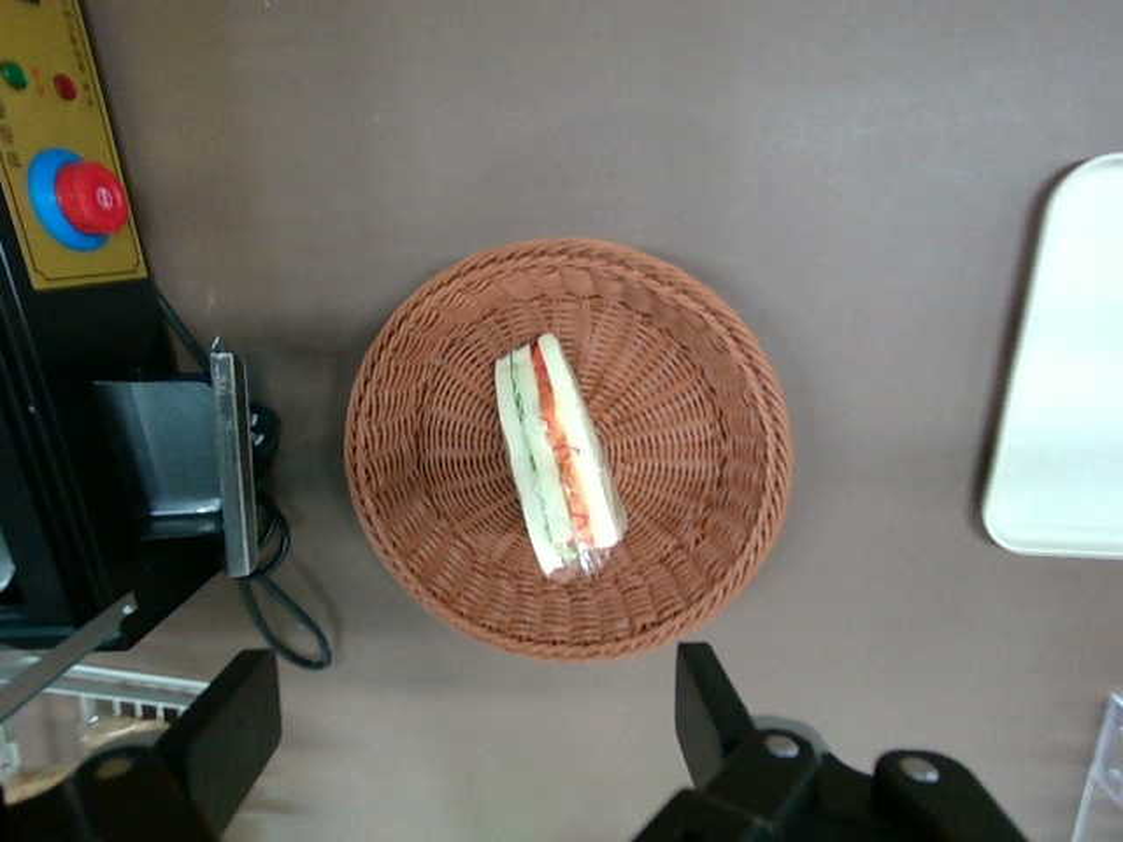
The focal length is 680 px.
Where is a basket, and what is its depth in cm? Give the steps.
Location: (404, 509)
Edges: (344, 449), (790, 449)
Span in the image = 790 - 344 = 446 px
Real span ≈ 29.1 cm
Distance = focal length × real span / span in the image = 680 × 29.1 / 446 = 44.4 cm
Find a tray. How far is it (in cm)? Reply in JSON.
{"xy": [1062, 369], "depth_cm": 45.1}
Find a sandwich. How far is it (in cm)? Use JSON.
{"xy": [557, 458], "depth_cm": 40.6}
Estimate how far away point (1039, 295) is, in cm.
43.8
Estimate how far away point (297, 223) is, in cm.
46.7
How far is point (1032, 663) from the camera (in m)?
0.521
